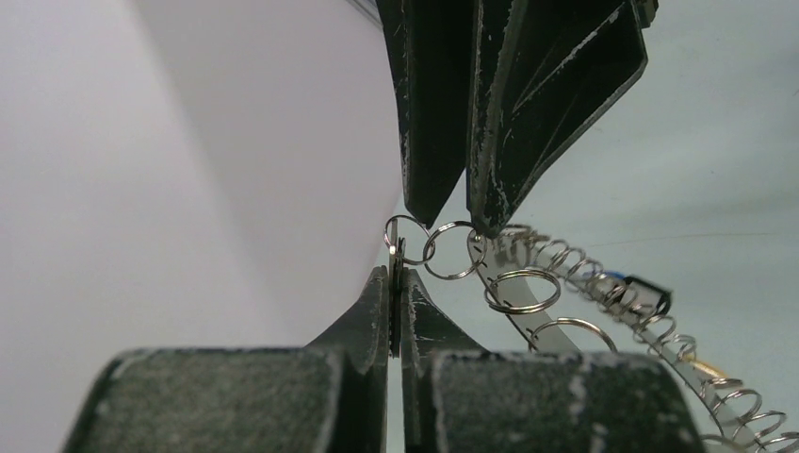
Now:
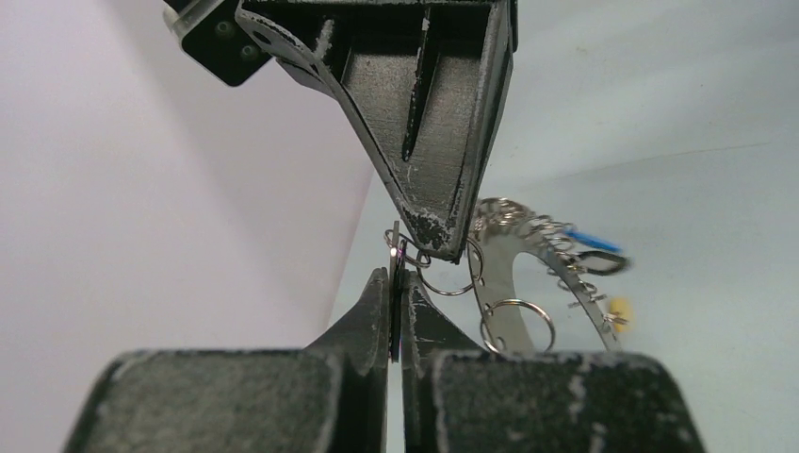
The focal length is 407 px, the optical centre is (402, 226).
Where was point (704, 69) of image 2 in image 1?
[716, 157]
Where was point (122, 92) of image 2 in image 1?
[162, 138]
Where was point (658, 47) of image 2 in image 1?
[672, 132]
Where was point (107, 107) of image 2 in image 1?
[146, 150]
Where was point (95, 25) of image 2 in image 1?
[146, 77]
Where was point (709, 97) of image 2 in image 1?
[723, 184]
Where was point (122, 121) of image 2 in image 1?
[158, 164]
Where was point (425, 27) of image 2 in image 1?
moved
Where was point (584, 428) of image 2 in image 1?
on the gripper
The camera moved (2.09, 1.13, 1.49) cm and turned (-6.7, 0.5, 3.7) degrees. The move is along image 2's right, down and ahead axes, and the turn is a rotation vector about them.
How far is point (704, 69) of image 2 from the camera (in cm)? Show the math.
In image 1: (716, 157)
Lens distortion: small
With the camera's turn undone = (716, 157) rotated by (6.7, -0.5, -3.7) degrees = (713, 87)
Disparity in y = 87 - 69 = 18 px
Pixels from centre = 87 - 226 = -139 px
Depth = (focal length * move down - pixels from centre * move ahead) / disparity = (407 * 1.13 - (-139) * 1.49) / 18 = (459.91 - (-207.11)) / 18 = 667.02 / 18 = 37.1 cm
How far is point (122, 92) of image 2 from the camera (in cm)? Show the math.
In image 1: (162, 138)
Lens distortion: small
With the camera's turn undone = (162, 138) rotated by (6.7, -0.5, -3.7) degrees = (143, 103)
Disparity in x = 143 - 122 = 21 px
Pixels from centre = 143 - 402 = -259 px
Depth = (focal length * move right - pixels from centre * move ahead) / disparity = (407 * 2.09 - (-259) * 1.49) / 21 = (850.63 - (-385.91)) / 21 = 1236.54 / 21 = 58.9 cm
